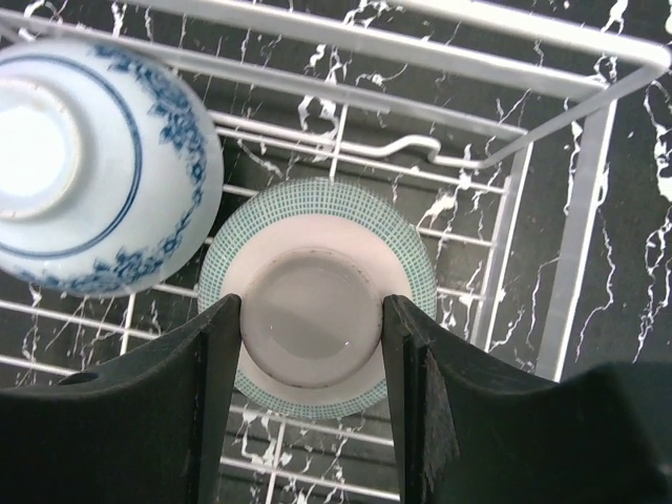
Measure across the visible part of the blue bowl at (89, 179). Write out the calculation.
Actual size ≈ 10.4 cm
Edges: (111, 46), (111, 295)
Size in pixels = 295 − 46 = 249 px
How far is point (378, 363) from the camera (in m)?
0.156
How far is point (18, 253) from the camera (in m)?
0.155
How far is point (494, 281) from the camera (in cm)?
19.6
